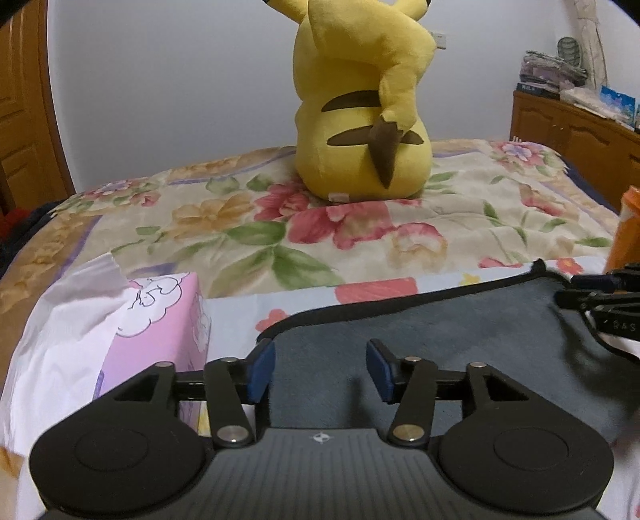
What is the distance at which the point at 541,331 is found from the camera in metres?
0.201

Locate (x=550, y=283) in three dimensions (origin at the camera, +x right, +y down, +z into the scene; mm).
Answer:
(241, 8, 248)

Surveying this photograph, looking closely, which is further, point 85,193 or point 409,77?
point 85,193

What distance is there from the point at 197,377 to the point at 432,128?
167.8cm

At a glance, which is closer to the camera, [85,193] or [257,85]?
[85,193]

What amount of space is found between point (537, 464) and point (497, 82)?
6.286 ft

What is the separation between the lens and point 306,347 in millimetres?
205

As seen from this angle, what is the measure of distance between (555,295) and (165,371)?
31.9cm

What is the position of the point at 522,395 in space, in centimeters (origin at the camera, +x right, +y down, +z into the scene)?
(6.1, 3.6, 7.0)

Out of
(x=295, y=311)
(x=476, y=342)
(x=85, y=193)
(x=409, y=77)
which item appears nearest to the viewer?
(x=476, y=342)

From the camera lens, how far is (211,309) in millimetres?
254

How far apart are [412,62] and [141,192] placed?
0.570 meters

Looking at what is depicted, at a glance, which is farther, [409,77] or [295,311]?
[409,77]

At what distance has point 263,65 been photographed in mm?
1084

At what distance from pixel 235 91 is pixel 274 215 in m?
1.078

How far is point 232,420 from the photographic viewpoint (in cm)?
6.4

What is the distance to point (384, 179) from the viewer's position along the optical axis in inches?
16.28

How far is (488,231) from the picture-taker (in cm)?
38.2

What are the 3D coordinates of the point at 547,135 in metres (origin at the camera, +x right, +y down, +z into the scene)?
(1.217, -0.766, 1.131)

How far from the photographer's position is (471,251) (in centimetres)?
34.8

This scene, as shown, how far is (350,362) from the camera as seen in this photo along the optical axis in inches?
7.65

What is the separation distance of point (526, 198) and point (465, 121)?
3.984 ft

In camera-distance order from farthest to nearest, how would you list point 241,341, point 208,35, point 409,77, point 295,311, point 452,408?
1. point 208,35
2. point 409,77
3. point 295,311
4. point 241,341
5. point 452,408
